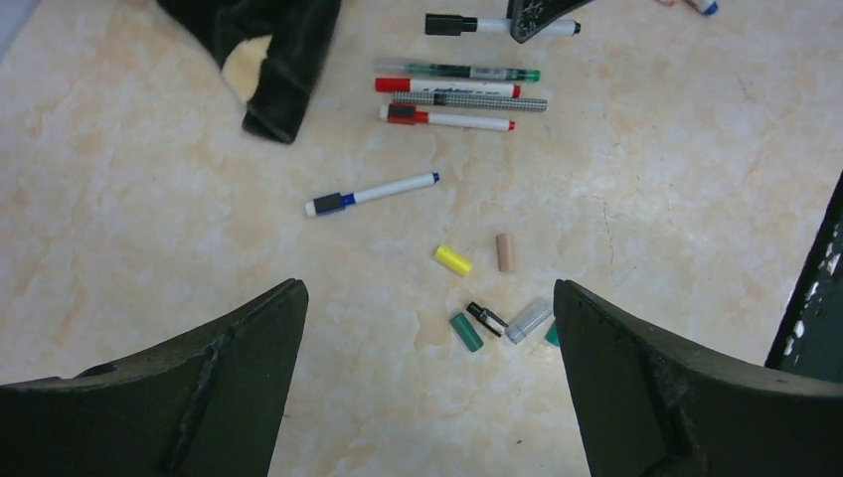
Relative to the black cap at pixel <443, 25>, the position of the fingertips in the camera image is lower.
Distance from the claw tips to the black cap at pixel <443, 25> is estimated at 0.200 m.
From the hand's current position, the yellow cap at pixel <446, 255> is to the right.
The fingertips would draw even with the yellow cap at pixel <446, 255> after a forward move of 0.129 m.
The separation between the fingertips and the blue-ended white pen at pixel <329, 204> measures 0.217 m.
